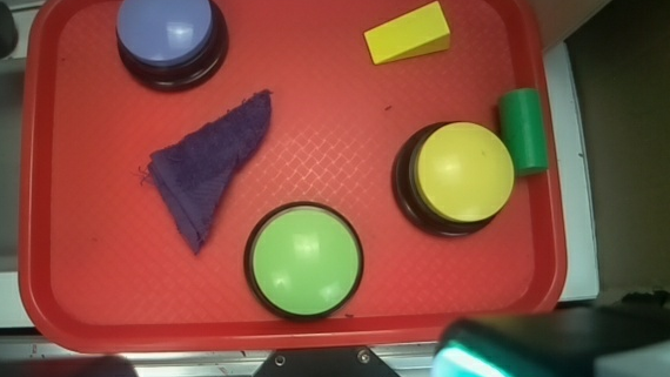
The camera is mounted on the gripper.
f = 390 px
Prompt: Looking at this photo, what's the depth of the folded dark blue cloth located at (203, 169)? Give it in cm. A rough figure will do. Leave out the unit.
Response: 31

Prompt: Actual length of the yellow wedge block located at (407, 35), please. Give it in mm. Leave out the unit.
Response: 70

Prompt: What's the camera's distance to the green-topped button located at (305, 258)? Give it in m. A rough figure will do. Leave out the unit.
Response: 0.28

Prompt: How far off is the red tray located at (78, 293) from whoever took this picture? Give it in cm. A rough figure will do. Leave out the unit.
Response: 31

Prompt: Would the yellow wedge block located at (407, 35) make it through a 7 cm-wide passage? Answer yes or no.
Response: yes

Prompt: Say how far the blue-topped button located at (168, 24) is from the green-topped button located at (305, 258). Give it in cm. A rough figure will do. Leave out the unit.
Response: 21

